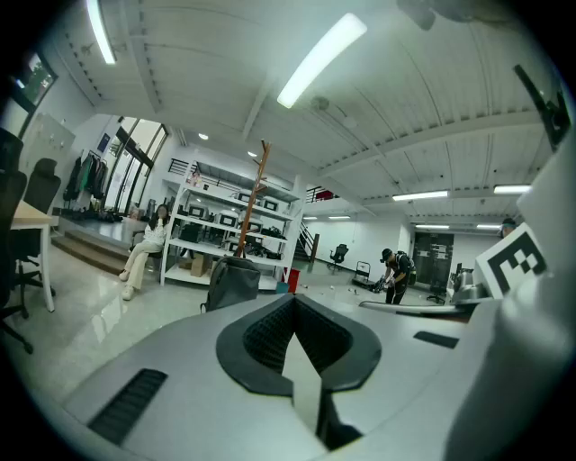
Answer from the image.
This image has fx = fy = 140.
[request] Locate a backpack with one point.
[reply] (232,283)
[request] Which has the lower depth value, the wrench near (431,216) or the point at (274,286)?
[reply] Not in the image.
